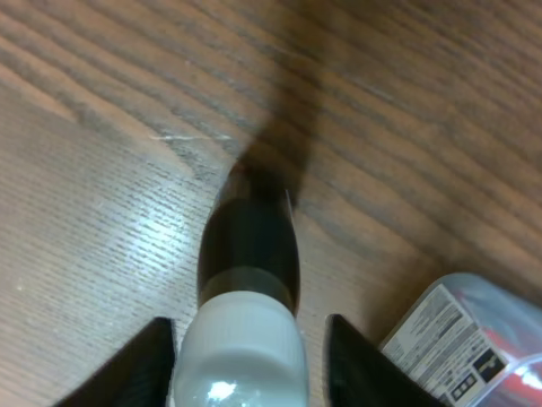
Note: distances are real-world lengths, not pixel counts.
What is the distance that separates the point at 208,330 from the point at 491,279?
0.172 meters

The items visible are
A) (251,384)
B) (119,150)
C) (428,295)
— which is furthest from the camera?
(428,295)

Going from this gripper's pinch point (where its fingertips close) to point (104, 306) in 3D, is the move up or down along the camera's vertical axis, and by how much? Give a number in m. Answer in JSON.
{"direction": "down", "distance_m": 0.024}

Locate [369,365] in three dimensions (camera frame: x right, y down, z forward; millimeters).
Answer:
(18, 29, 67)

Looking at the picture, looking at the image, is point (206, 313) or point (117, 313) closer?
point (206, 313)

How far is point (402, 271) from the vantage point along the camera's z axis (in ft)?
0.633

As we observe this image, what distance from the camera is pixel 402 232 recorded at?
0.186m

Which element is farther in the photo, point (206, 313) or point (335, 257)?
point (335, 257)

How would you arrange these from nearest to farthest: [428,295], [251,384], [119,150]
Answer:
[251,384] → [119,150] → [428,295]

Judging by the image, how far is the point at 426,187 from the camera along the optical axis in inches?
7.06

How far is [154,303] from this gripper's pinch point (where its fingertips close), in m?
0.118

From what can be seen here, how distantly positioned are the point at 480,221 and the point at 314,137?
91 mm

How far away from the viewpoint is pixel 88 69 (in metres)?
0.159

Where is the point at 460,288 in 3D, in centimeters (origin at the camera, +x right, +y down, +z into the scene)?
(8.9, 4.0, 18.0)

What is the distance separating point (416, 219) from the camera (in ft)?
0.604

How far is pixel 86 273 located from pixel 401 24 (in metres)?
0.194

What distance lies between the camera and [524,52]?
162 millimetres

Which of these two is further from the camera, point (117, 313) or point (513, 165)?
point (117, 313)

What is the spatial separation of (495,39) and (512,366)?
0.129 m

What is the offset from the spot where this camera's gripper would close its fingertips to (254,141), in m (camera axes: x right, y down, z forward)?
(0.001, -0.063, 0.076)

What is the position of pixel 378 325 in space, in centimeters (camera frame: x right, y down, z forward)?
(5.8, 6.6, 20.3)

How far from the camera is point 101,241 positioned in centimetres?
18.5

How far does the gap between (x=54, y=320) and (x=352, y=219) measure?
17.5 cm

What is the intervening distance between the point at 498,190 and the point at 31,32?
0.226 m

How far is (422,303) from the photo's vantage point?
0.635 ft

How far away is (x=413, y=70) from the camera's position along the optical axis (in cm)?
16.3

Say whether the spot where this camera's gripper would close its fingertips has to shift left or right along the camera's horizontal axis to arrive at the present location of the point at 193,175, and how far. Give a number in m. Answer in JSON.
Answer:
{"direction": "left", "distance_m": 0.029}
